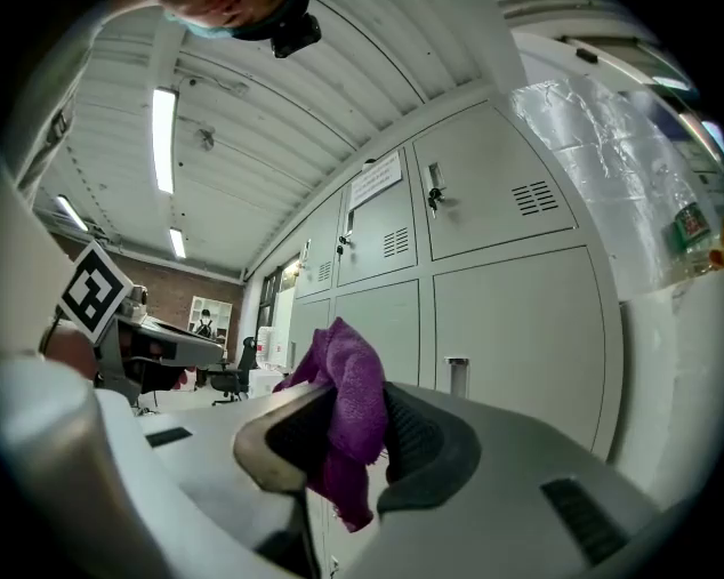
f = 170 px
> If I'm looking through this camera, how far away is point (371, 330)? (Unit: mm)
It's about 381 millimetres away.
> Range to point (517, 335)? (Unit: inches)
About 7.5 inches.
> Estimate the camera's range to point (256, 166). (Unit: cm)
Depth: 144.5 centimetres.
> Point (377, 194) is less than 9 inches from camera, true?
no
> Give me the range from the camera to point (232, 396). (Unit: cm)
The camera is 191.4 centimetres from point (232, 396).
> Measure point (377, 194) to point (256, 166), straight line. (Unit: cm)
The distance is about 182.3 centimetres.
